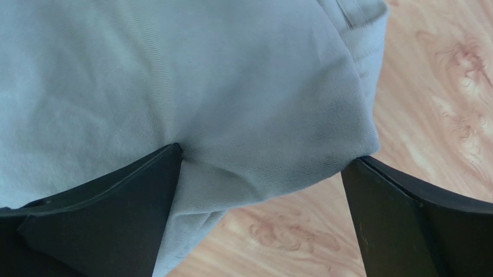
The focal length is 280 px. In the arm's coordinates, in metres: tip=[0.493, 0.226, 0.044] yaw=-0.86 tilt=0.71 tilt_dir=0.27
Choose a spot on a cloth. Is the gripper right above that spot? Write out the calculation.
Cloth: at (214, 58)
Where the gripper would land: (258, 152)
Offset right in the image ~ -0.019 m
Offset up in the image ~ 0.050 m
Image right, in the arm's axes = (cos(yaw), sin(yaw)) = (cos(-0.86), sin(-0.86)) = (0.652, -0.758)
Image up, in the arm's axes = (-sin(yaw), cos(yaw)) = (0.758, 0.652)
Move = offset right * image right + offset up * image up = -0.019 * (0.652, -0.758) + 0.050 * (0.758, 0.652) = (0.026, 0.047) m
New position = tip + move = (0.493, 0.226) + (0.026, 0.047) = (0.519, 0.273) m
Distance to move = sqrt(0.026**2 + 0.047**2) = 0.054 m
Lined up (within 0.02 m)? 0.054 >= 0.02, so no
